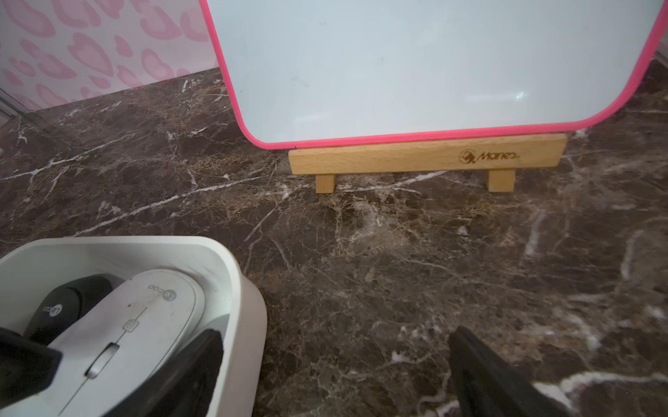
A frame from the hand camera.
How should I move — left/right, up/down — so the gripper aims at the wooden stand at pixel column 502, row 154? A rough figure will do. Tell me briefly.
12 centimeters right and 5 centimeters up.

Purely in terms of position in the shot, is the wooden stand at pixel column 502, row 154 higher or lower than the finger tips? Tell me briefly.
In the shot, the wooden stand at pixel column 502, row 154 appears higher than the finger tips.

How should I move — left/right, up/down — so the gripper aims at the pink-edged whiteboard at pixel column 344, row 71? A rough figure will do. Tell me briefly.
1 centimeter right and 10 centimeters up.

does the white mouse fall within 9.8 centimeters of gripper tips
no

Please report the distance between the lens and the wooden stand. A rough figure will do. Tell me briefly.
16 centimeters or so.

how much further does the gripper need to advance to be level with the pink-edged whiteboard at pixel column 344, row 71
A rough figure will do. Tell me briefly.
Looks like 13 centimeters.

